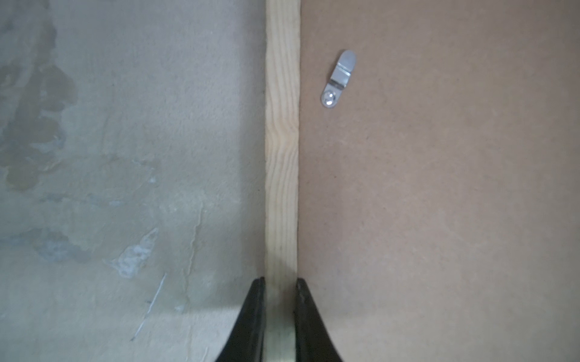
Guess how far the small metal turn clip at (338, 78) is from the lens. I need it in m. The estimated depth of the small metal turn clip at (338, 78) from the camera is 0.099 metres.
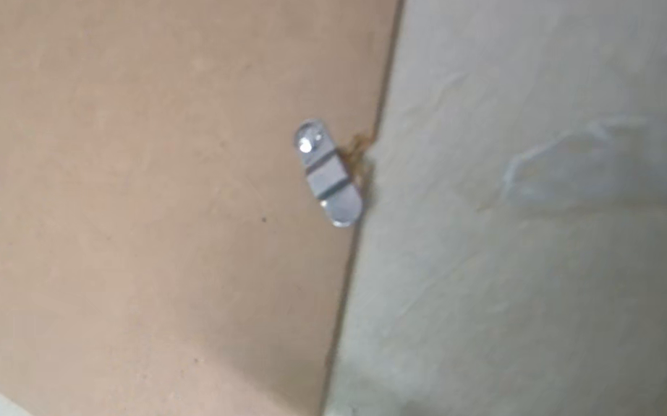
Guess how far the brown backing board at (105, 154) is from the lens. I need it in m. The estimated depth of the brown backing board at (105, 154) from the camera is 0.135 metres.
